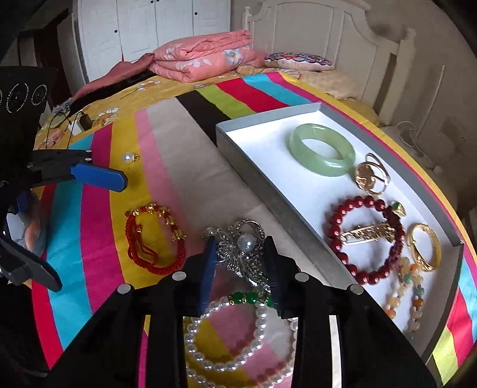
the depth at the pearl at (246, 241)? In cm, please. approximately 12.0 cm
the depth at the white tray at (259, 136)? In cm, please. approximately 20.7 cm
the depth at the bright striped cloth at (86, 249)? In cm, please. approximately 12.0 cm
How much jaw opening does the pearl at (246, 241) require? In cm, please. approximately 1.2 cm
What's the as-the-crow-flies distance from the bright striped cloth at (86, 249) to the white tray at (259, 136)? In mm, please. approximately 220 mm
